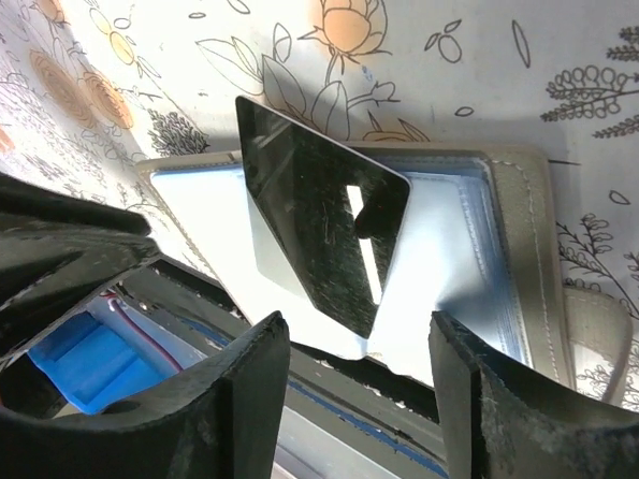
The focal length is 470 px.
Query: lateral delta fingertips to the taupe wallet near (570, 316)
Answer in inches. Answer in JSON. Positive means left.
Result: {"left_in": -2.2}
